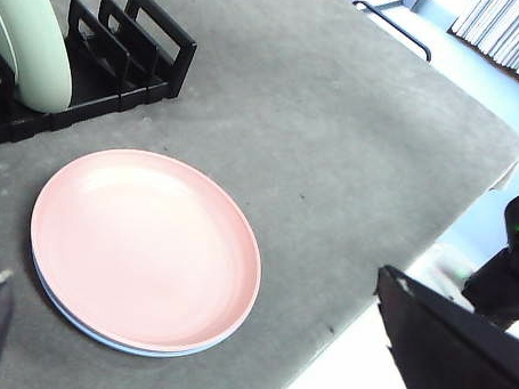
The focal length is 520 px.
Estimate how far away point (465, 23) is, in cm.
335.0
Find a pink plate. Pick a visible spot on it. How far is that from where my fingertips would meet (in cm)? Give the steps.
Where the fingertips would meet: pixel (201, 284), depth ~ 12.3 cm
Pink plate: pixel (146, 250), depth ~ 46.3 cm
Forward = object depth - fingertip depth = 46.3 - 12.3 = 34.0 cm
Right of the fingertips ~ -4.6 cm
Down from the fingertips ~ 5.1 cm
Distance = sqrt(forward**2 + right**2 + down**2) = sqrt(34.0**2 + (-4.6)**2 + 5.1**2) = 34.7 cm
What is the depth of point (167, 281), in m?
0.45
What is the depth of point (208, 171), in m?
0.57
